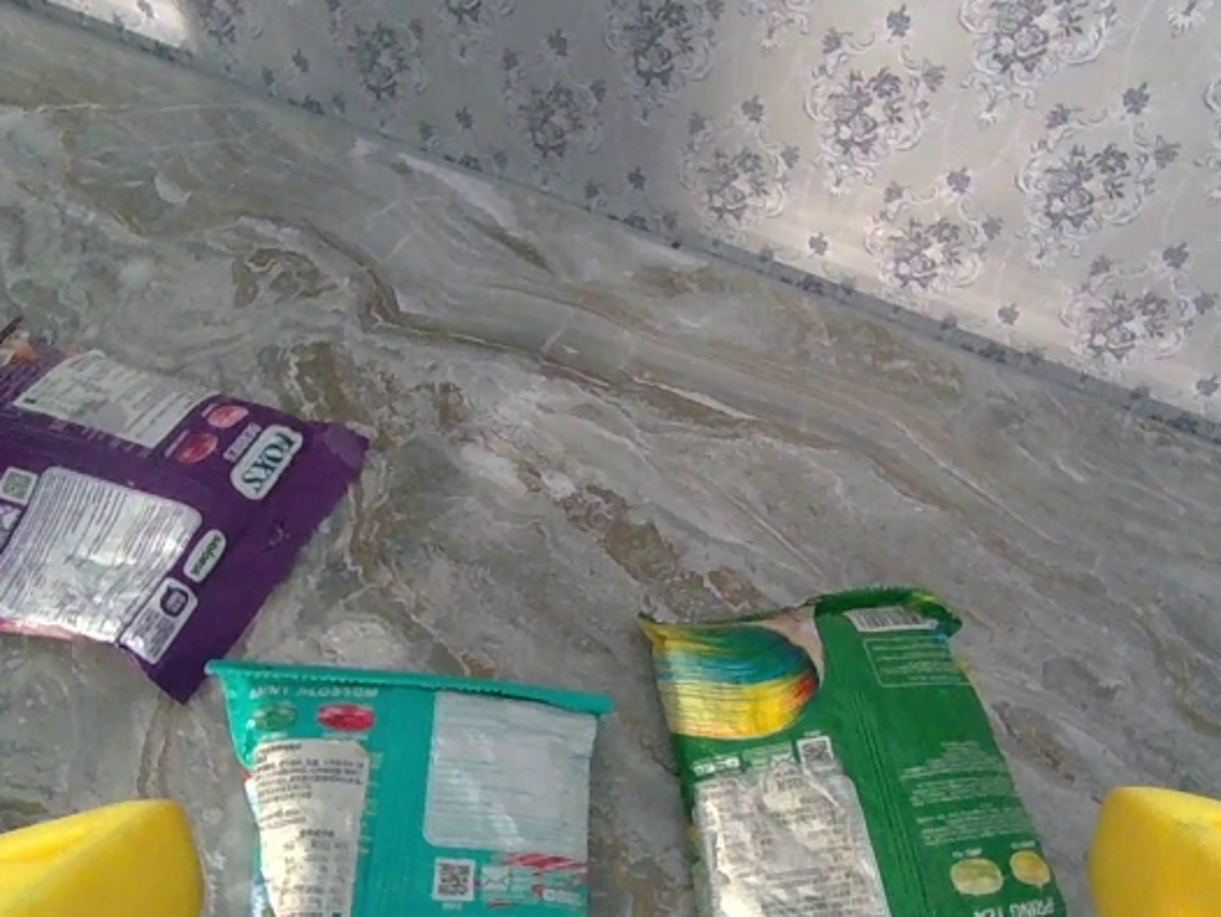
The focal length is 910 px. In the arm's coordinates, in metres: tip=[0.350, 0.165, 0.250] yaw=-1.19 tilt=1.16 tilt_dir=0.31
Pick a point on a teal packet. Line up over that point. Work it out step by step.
Teal packet: at (418, 802)
Spot straight below the gripper: below the image
Error right in the image ≈ -0.044 m
Error up in the image ≈ 0.078 m
Image right, in the arm's axes = (cos(yaw), sin(yaw)) = (cos(-1.19), sin(-1.19)) = (0.372, -0.928)
Image up, in the arm's axes = (-sin(yaw), cos(yaw)) = (0.928, 0.372)
Move = error right × image right + error up × image up = -0.044 × (0.372, -0.928) + 0.078 × (0.928, 0.372) = (0.056, 0.070) m
Goal = tip + move = (0.350, 0.165) + (0.056, 0.070) = (0.406, 0.235) m
Distance to move = √(0.056² + 0.070²) = 0.090 m
Lined up before the move (within 0.02 m)? 0.090 ≥ 0.02, so no
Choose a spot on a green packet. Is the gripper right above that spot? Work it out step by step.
Green packet: at (878, 894)
Spot straight below the gripper: below the image
Error right in the image ≈ 0.105 m
Error up in the image ≈ 0.058 m
Image right, in the arm's axes = (cos(yaw), sin(yaw)) = (cos(-1.19), sin(-1.19)) = (0.372, -0.928)
Image up, in the arm's axes = (-sin(yaw), cos(yaw)) = (0.928, 0.372)
Move = error right × image right + error up × image up = 0.105 × (0.372, -0.928) + 0.058 × (0.928, 0.372) = (0.093, -0.076) m
Goal = tip + move = (0.350, 0.165) + (0.093, -0.076) = (0.443, 0.089) m
Distance to move = √(0.093² + (-0.076)²) = 0.120 m
Lined up (within 0.02 m)? 0.120 ≥ 0.02, so no
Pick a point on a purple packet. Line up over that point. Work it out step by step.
Purple packet: at (84, 495)
Spot straight below the gripper: below the image
Error right in the image ≈ -0.185 m
Error up in the image ≈ 0.190 m
Image right, in the arm's axes = (cos(yaw), sin(yaw)) = (cos(-1.19), sin(-1.19)) = (0.372, -0.928)
Image up, in the arm's axes = (-sin(yaw), cos(yaw)) = (0.928, 0.372)
Move = error right × image right + error up × image up = -0.185 × (0.372, -0.928) + 0.190 × (0.928, 0.372) = (0.108, 0.242) m
Goal = tip + move = (0.350, 0.165) + (0.108, 0.242) = (0.458, 0.407) m
Distance to move = √(0.108² + 0.242²) = 0.265 m
Lined up before the move (within 0.02 m)? 0.265 ≥ 0.02, so no
